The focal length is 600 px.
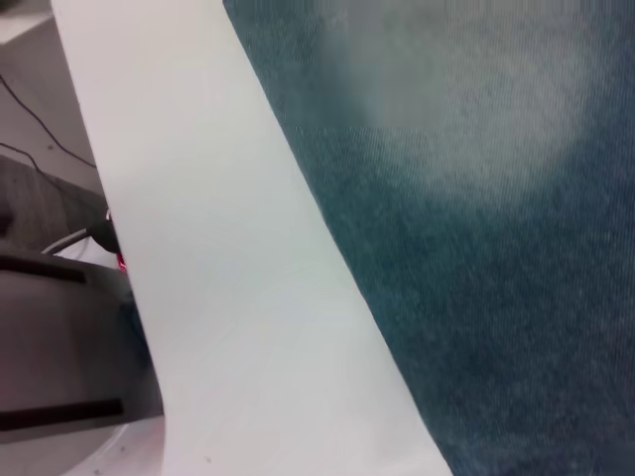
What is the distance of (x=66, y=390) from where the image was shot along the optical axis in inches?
19.73

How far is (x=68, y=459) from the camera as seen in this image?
560mm

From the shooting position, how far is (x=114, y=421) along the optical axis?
0.537 metres

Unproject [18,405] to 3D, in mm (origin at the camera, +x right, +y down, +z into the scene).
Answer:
(-229, 125, 455)

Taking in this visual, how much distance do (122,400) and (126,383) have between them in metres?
0.017

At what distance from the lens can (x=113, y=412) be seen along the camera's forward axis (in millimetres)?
539

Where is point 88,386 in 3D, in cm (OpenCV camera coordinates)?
(-20.3, 12.7, 52.4)

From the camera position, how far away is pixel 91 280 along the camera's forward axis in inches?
23.58

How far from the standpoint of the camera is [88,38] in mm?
290

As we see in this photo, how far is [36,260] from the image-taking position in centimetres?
54.5

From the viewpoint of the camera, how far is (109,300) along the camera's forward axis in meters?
0.602

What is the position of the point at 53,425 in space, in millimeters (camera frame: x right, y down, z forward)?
(-216, 149, 483)

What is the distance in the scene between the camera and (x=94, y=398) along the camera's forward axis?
52.5cm

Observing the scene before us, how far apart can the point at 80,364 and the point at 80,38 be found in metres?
0.325
